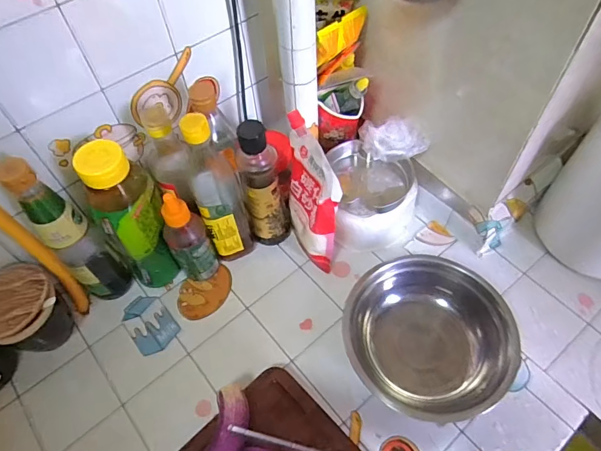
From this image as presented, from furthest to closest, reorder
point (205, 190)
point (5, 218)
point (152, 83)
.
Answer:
1. point (205, 190)
2. point (152, 83)
3. point (5, 218)

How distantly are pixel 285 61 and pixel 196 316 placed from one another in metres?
0.369

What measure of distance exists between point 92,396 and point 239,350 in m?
0.192

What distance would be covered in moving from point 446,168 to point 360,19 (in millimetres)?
244

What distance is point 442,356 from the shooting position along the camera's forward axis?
560mm

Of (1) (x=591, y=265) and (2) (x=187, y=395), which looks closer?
(2) (x=187, y=395)

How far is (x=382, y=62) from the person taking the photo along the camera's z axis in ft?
2.097

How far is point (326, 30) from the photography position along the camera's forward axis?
556mm

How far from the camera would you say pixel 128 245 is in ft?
1.756

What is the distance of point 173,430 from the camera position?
0.531 m

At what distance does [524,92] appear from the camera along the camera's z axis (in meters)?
0.459

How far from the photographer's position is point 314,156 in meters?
0.539

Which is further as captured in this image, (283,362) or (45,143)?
(283,362)

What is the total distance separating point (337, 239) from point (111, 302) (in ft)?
1.139

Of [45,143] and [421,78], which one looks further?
[421,78]

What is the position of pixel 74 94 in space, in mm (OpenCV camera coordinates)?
(-257, -149, 490)

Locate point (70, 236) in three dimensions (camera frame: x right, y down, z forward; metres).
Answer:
(-0.268, 0.013, 0.503)

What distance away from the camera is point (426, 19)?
531 millimetres

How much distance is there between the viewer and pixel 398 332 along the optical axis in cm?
57.7

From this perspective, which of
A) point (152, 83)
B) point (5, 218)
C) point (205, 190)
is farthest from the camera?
point (205, 190)

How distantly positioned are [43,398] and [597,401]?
2.297 ft

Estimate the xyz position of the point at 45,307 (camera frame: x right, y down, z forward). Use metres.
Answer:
(-0.311, 0.099, 0.525)

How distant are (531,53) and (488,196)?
0.675 ft
